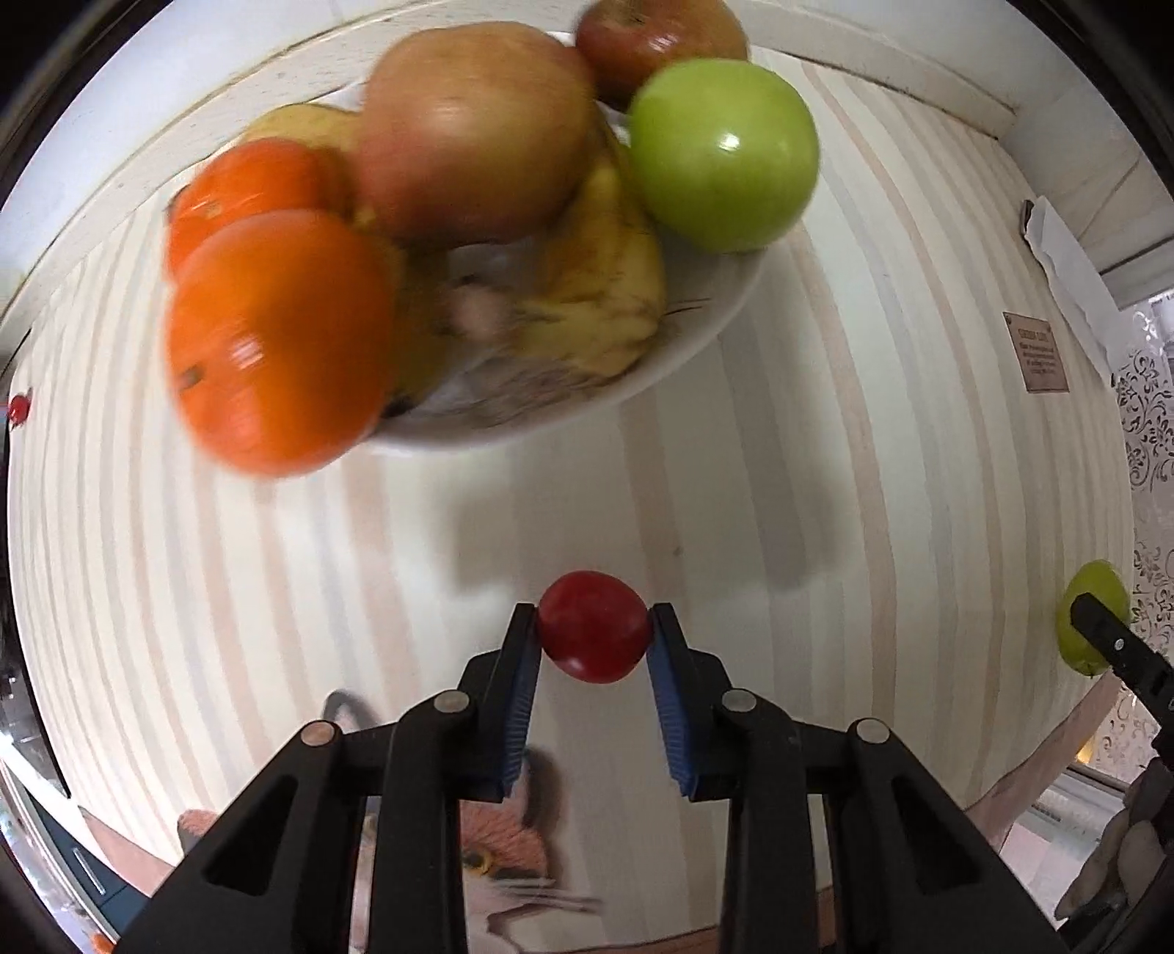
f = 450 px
Looking at the tiny red fruit at column 593, row 621, how wide is it?

3.0 centimeters.

What's the depth to the tiny red fruit at column 593, row 621?

10.8 centimeters.

